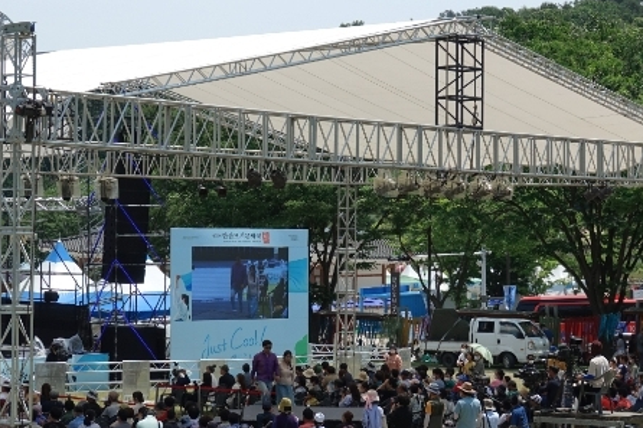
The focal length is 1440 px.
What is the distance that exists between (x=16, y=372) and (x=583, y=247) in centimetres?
2852

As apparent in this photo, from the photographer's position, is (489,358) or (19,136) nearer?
(19,136)

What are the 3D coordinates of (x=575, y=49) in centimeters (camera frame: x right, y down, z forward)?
(774, -501, 4477)

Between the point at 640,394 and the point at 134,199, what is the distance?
45.2ft

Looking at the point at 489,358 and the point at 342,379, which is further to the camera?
the point at 489,358

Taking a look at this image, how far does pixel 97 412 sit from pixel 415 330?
29.8 m

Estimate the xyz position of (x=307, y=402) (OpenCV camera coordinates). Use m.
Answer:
(-0.20, 2.70, 20.66)

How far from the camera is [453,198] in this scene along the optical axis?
2500cm

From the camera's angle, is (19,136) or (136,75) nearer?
(19,136)

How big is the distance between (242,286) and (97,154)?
3.77 metres

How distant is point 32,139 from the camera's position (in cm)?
1560

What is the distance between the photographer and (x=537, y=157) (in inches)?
957

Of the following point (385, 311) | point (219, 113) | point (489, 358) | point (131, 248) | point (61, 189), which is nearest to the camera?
point (219, 113)

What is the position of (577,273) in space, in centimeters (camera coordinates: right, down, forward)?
(787, 182, 4518)

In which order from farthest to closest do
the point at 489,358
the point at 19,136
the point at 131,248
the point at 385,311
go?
the point at 385,311
the point at 489,358
the point at 131,248
the point at 19,136

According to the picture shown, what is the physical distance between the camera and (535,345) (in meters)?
39.1

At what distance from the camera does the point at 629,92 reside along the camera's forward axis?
4148 centimetres

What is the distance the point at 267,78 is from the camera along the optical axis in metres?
23.8

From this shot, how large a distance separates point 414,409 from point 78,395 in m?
8.60

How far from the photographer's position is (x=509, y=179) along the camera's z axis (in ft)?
85.0

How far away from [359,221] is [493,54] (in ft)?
66.6

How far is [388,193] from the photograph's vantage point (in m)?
24.3

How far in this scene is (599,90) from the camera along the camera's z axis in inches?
1010
